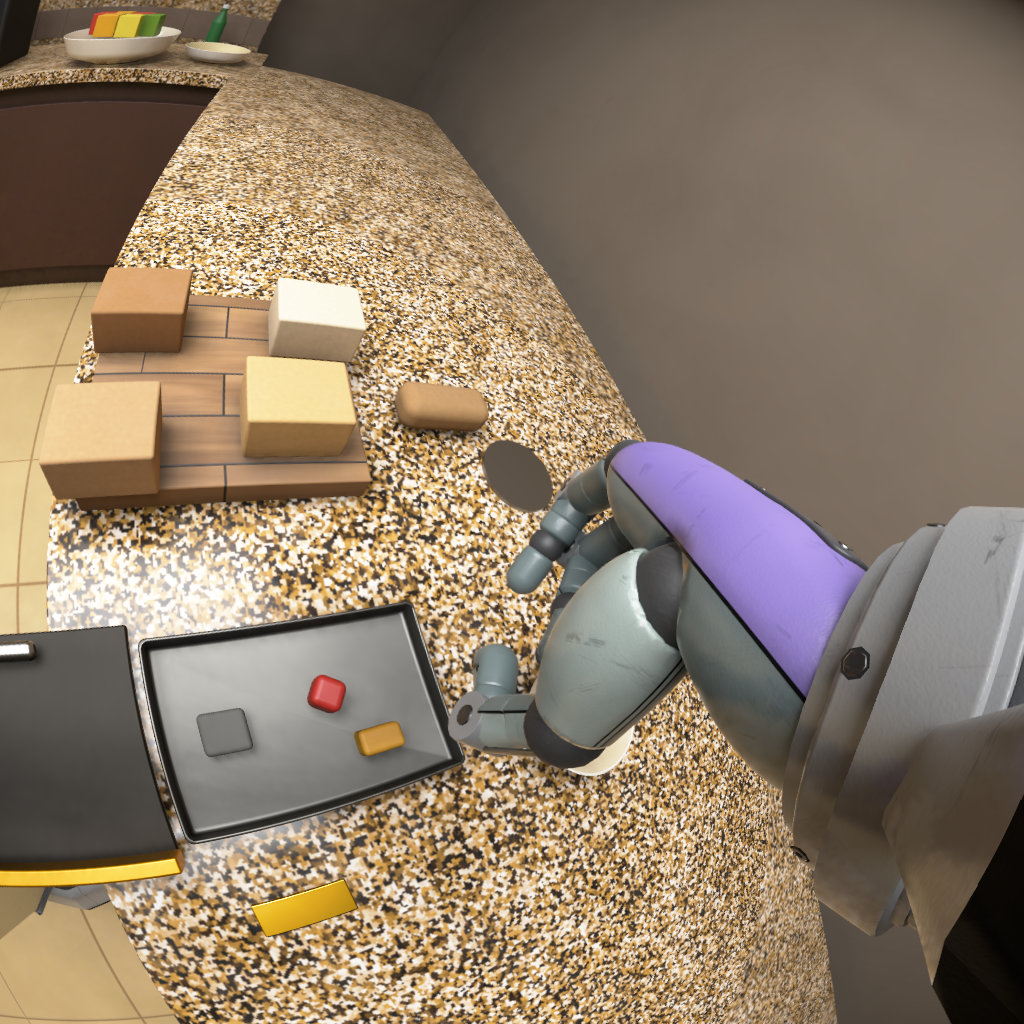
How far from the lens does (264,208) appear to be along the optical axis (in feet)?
1.686

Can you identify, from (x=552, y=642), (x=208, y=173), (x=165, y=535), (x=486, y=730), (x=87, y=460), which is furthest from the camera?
(x=208, y=173)

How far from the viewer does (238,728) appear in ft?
0.777

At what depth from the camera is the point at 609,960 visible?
27.9 cm

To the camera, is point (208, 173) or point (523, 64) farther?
point (523, 64)

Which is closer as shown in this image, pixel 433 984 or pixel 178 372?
pixel 433 984

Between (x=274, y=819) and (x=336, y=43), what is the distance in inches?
114.53

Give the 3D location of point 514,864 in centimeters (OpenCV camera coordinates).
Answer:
(0.2, 30.2, 30.2)

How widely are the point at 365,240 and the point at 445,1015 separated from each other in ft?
3.155

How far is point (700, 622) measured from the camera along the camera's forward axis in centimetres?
6.7

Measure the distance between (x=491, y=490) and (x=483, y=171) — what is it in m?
1.381

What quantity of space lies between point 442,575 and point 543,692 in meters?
0.325

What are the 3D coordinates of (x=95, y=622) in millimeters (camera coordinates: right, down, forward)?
(-296, 79, 214)

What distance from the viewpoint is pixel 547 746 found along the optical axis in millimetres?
95

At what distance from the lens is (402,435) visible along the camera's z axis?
465 mm

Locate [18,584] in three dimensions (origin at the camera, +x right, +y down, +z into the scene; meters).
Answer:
(-1.324, 0.194, 0.660)

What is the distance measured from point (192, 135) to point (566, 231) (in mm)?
927

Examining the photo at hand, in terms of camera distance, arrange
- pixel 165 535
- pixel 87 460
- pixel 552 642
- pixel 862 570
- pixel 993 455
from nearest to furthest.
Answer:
pixel 862 570 < pixel 552 642 < pixel 87 460 < pixel 165 535 < pixel 993 455

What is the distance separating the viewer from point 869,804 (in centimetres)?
2.8

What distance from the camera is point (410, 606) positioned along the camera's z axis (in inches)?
13.98

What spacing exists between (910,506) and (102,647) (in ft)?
3.120

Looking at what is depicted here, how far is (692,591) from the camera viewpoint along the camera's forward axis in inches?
2.79
